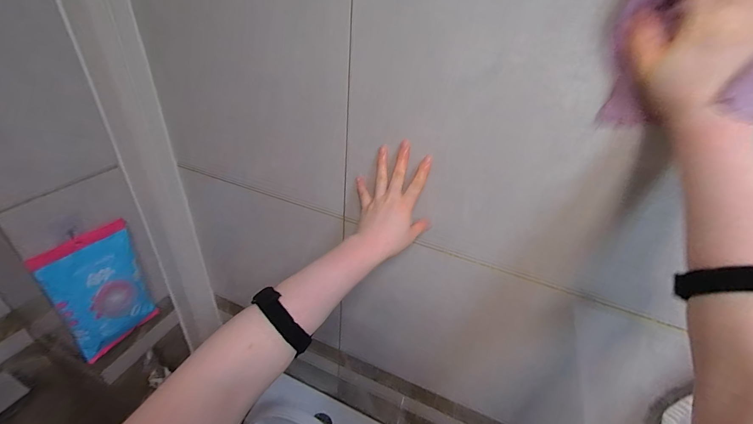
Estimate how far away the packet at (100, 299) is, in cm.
75.2
